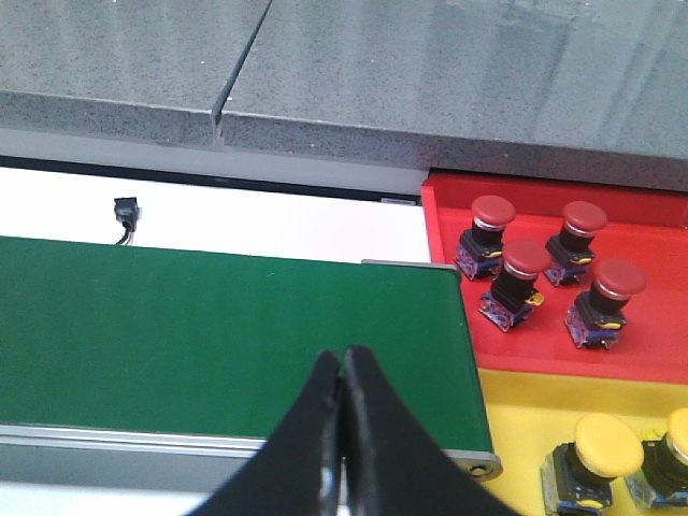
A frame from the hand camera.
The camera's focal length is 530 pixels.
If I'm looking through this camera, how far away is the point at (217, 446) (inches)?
11.8 inches.
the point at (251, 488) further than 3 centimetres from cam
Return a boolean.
True
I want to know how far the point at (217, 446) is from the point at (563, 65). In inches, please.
24.5 inches.
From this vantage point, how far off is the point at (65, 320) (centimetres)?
34.8 centimetres.
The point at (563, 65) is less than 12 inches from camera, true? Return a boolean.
False
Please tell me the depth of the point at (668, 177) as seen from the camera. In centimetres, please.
54.0 centimetres.
